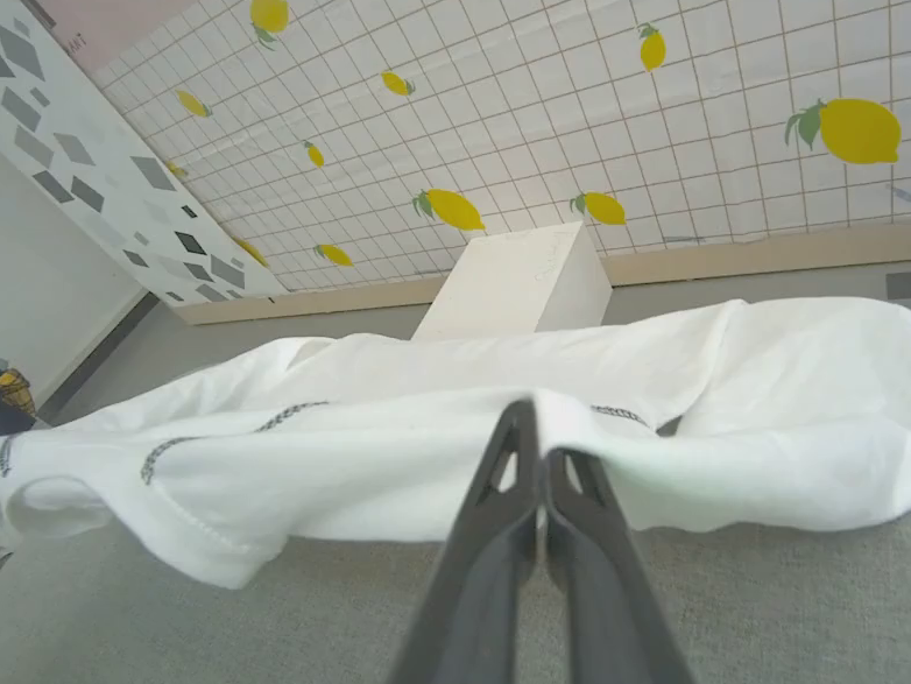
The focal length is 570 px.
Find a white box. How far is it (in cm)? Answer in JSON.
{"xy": [527, 286], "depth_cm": 83.8}
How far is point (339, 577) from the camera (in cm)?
30.7
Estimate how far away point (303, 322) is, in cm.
139.9
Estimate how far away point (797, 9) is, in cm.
58.2
